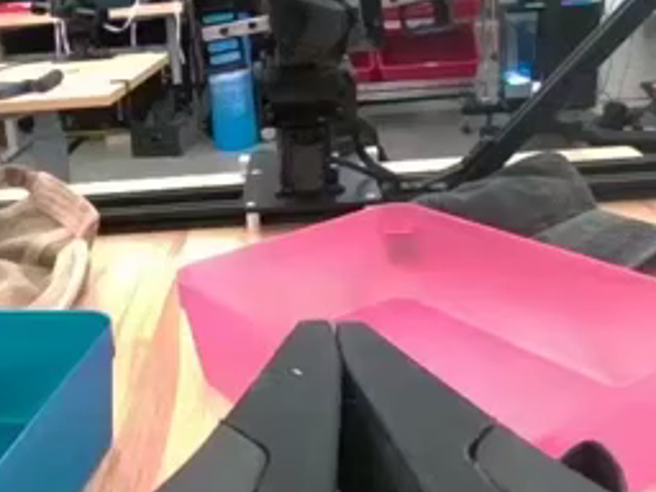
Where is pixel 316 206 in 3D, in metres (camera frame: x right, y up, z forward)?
(-0.012, 0.036, 0.757)

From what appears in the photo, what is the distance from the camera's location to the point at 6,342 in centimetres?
45.6

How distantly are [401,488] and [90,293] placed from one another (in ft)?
1.999

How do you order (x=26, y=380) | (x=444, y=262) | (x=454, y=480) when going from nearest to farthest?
1. (x=454, y=480)
2. (x=26, y=380)
3. (x=444, y=262)

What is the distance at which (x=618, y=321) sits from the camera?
48.2 cm

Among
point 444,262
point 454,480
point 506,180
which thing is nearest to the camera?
point 454,480

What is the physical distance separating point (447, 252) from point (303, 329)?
18.95 inches

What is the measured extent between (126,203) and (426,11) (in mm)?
367

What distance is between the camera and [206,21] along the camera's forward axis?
4461 millimetres

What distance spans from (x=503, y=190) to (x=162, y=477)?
1.211 ft

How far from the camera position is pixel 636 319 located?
47.2 cm

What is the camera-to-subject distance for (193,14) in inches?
176.30

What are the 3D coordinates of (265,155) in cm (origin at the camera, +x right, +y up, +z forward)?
(-6.9, 9.7, 88.1)

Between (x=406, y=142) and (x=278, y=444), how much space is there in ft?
13.919

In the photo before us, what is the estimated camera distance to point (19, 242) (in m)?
0.660

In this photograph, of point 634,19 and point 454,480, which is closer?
point 454,480

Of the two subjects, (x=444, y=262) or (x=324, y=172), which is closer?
(x=444, y=262)

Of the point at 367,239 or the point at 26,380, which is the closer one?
the point at 26,380

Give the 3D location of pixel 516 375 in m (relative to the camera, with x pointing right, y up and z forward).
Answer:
(0.111, -0.077, 0.508)

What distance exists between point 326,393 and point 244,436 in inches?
0.48

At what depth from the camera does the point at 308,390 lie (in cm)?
8.3

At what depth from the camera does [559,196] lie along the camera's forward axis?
26.84 inches

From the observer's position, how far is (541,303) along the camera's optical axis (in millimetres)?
524
